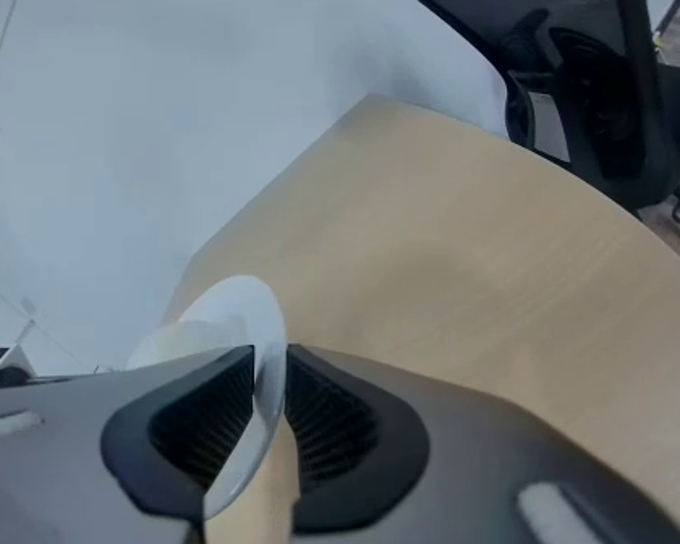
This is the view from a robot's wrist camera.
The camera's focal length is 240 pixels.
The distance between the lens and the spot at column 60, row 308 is 111.1 centimeters.
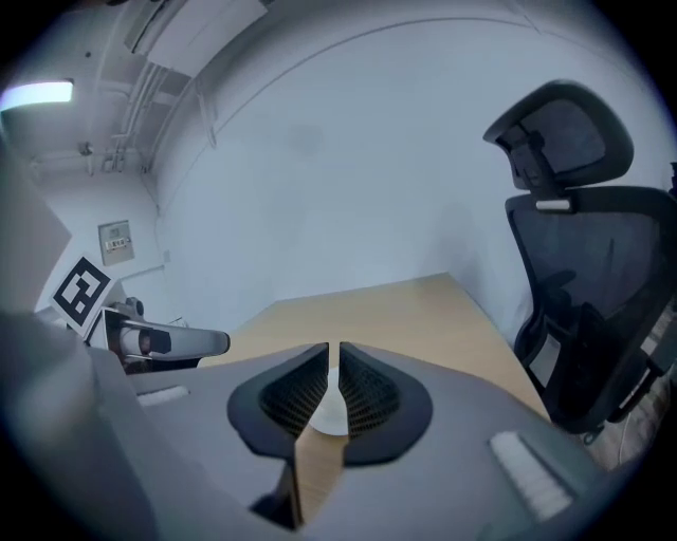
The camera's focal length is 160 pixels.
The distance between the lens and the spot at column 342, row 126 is 57.8 centimeters.
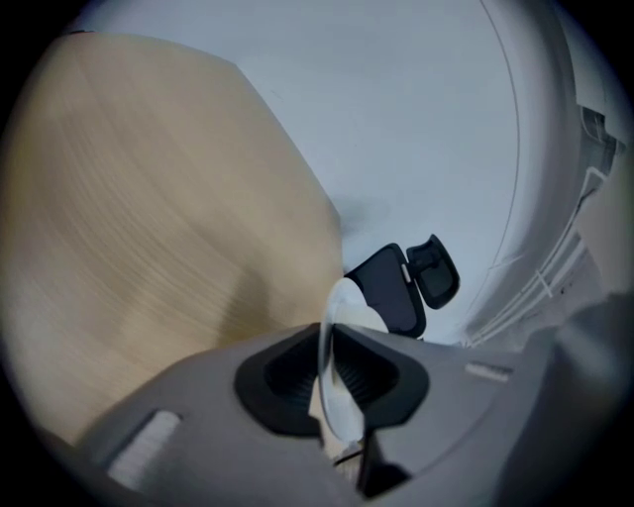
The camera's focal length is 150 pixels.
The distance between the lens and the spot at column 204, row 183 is 18.3 centimeters.
